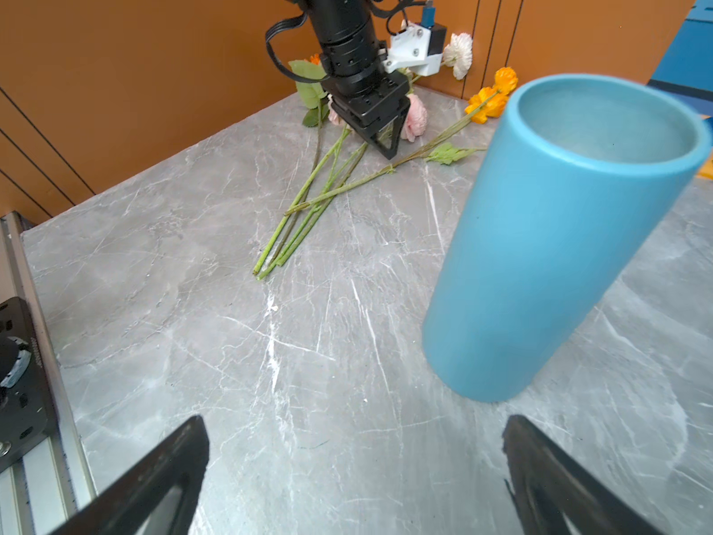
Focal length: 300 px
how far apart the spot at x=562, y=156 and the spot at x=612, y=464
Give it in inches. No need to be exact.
10 inches
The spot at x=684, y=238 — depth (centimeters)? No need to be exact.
35 centimeters
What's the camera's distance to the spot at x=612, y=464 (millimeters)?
232 millimeters
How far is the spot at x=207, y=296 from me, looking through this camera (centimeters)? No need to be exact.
35 centimeters
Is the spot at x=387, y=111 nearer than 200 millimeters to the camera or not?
No
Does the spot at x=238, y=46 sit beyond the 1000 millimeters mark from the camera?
No
